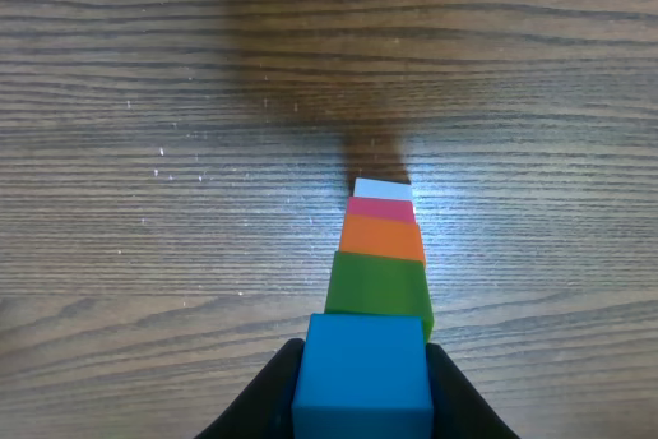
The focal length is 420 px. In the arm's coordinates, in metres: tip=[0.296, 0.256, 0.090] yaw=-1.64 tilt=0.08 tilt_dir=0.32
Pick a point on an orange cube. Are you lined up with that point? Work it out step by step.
Orange cube: pixel (381, 236)
Going straight down, the gripper lands at: (361, 362)
Gap right in the picture ≈ 0.004 m
Gap up in the picture ≈ 0.016 m
Picture right, in the arm's axes = (cos(yaw), sin(yaw)) = (cos(-1.64), sin(-1.64)) = (-0.069, -0.998)
Picture up, in the arm's axes = (-sin(yaw), cos(yaw)) = (0.998, -0.069)
Move = gap right * picture right + gap up * picture up = 0.004 * (-0.069, -0.998) + 0.016 * (0.998, -0.069) = (0.016, -0.005) m
New position = tip + move = (0.296, 0.256) + (0.016, -0.005) = (0.312, 0.251) m
Length of the move = sqrt(0.016^2 + (-0.005)^2) = 0.017 m
Lined up (within 0.02 m)? 0.017 < 0.02, so yes
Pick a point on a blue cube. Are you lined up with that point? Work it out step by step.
Blue cube: pixel (362, 382)
Going straight down, the gripper lands at: (361, 362)
Gap right in the picture ≈ 0.001 m
Gap up in the picture ≈ 0.012 m (measured in the arm's xy plane; from this camera angle, the point appears below the landing spot)
Picture right, in the arm's axes = (cos(yaw), sin(yaw)) = (cos(-1.64), sin(-1.64)) = (-0.069, -0.998)
Picture up, in the arm's axes = (-sin(yaw), cos(yaw)) = (0.998, -0.069)
Move = gap right * picture right + gap up * picture up = 0.001 * (-0.069, -0.998) + 0.012 * (0.998, -0.069) = (0.012, -0.002) m
New position = tip + move = (0.296, 0.256) + (0.012, -0.002) = (0.308, 0.254) m
Length of the move = sqrt(0.012^2 + (-0.002)^2) = 0.012 m
Lined up (within 0.02 m)? 0.012 < 0.02, so yes
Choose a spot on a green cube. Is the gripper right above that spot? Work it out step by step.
Green cube: pixel (379, 283)
Going straight down, the gripper lands at: (361, 362)
Gap right in the picture ≈ 0.004 m
Gap up in the picture ≈ 0.014 m
Picture right, in the arm's axes = (cos(yaw), sin(yaw)) = (cos(-1.64), sin(-1.64)) = (-0.069, -0.998)
Picture up, in the arm's axes = (-sin(yaw), cos(yaw)) = (0.998, -0.069)
Move = gap right * picture right + gap up * picture up = 0.004 * (-0.069, -0.998) + 0.014 * (0.998, -0.069) = (0.014, -0.005) m
New position = tip + move = (0.296, 0.256) + (0.014, -0.005) = (0.310, 0.251) m
Length of the move = sqrt(0.014^2 + (-0.005)^2) = 0.015 m
Lined up (within 0.02 m)? 0.015 < 0.02, so yes
